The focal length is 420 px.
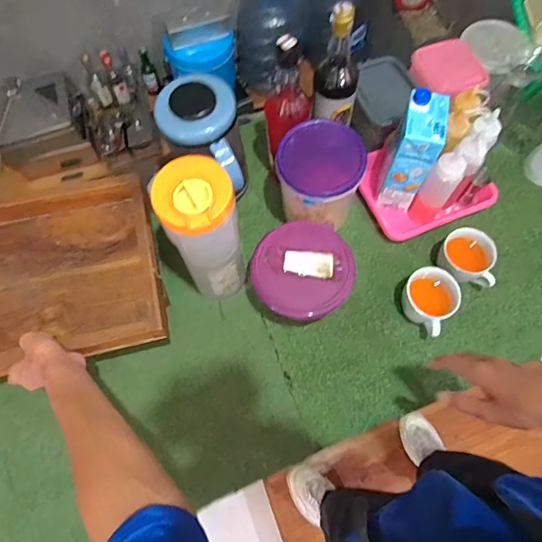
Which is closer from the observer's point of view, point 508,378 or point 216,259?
point 508,378

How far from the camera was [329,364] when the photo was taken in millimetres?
682

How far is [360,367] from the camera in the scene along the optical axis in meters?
0.68

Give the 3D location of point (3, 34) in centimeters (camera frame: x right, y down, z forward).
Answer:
(-99.7, -88.3, 154.9)

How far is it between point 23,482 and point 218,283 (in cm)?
39.3

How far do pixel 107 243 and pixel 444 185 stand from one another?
1.723 feet

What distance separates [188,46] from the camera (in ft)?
4.96

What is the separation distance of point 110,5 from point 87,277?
52.59 inches

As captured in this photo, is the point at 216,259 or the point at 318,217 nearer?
the point at 216,259

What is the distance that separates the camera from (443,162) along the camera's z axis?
62.2cm

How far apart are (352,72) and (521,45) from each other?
36.3 cm

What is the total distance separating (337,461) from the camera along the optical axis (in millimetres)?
1281

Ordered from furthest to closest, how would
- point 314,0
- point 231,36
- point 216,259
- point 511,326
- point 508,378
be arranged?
point 314,0 → point 231,36 → point 511,326 → point 216,259 → point 508,378

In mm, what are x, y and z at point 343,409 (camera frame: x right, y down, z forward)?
(110, 209, 648)

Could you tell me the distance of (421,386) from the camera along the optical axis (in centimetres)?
66.7

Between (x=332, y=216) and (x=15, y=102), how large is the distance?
4.702 ft

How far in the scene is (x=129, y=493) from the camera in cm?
33.9

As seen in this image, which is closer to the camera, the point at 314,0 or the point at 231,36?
the point at 231,36

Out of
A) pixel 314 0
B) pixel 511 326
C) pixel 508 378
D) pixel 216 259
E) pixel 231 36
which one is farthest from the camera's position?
pixel 314 0

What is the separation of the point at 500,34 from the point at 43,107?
1.56 meters

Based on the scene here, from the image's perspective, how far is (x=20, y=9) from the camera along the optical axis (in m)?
1.47

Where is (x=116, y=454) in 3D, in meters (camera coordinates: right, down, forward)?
(-0.134, 0.159, 0.372)

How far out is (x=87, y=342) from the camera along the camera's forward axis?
0.53 metres
